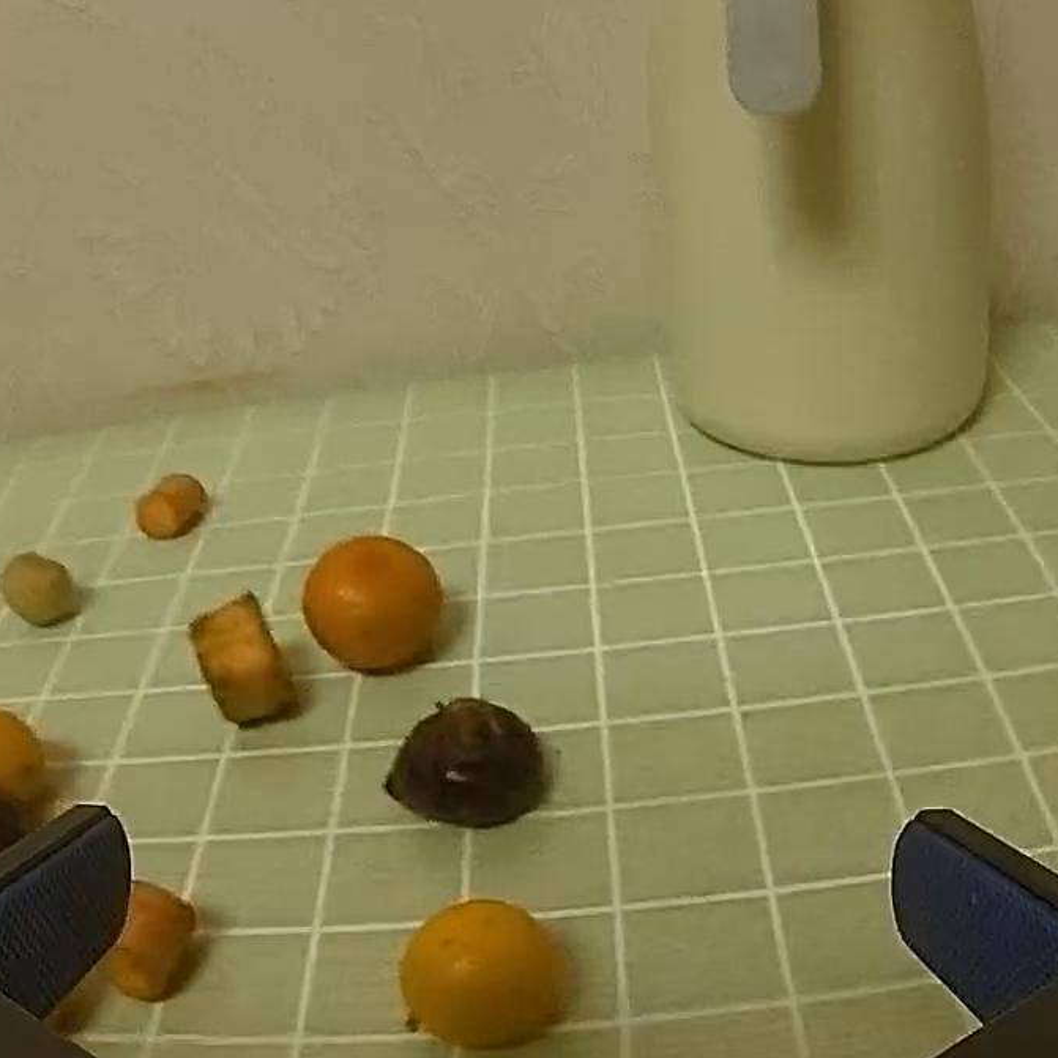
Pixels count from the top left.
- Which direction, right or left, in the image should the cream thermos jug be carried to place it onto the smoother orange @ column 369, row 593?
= left
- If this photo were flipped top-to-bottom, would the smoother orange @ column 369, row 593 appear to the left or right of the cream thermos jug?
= left
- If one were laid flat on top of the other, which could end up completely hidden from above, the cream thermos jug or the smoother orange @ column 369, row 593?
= the smoother orange
